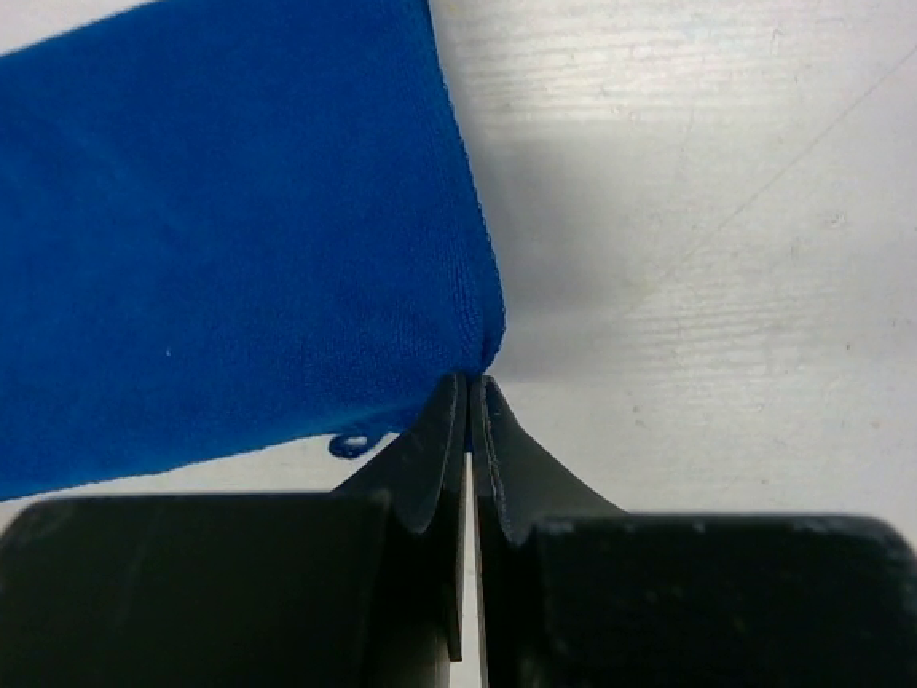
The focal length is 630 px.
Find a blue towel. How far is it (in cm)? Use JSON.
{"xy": [224, 248], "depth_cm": 17.6}
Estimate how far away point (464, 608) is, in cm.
10.3
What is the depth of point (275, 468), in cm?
22.8
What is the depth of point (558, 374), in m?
0.205
